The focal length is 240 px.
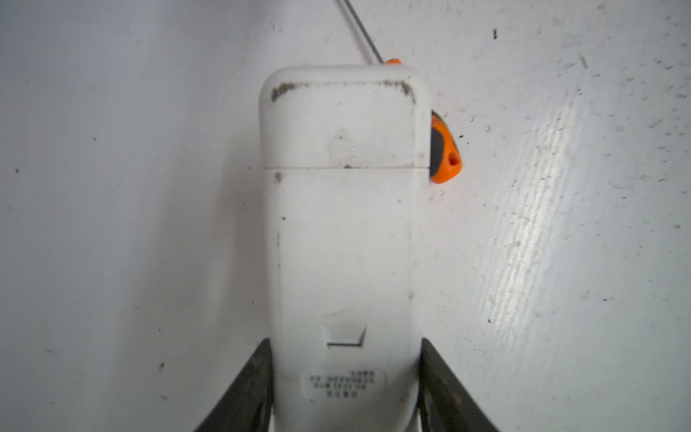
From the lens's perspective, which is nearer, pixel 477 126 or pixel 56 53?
pixel 477 126

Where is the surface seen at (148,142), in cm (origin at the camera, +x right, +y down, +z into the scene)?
(-16.2, -5.2, 20.0)

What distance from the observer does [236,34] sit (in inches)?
7.42

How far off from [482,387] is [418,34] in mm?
228

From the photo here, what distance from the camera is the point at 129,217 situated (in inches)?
8.00

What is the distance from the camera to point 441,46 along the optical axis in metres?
0.165

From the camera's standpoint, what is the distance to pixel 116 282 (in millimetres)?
205

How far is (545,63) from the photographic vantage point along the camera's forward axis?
15.6cm

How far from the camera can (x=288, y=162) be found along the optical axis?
0.075 metres

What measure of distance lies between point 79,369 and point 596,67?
0.446m

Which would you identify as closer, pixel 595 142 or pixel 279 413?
pixel 279 413

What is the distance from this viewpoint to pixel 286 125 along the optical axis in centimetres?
7.4

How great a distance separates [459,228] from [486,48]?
113 millimetres

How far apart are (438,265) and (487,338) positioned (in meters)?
0.054

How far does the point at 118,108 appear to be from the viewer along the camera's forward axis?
0.673 ft

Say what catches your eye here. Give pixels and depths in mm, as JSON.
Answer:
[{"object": "battery cover", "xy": [342, 120], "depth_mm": 73}]

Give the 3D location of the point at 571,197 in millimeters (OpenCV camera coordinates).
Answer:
(144, -8, 153)

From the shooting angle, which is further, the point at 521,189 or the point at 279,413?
the point at 521,189
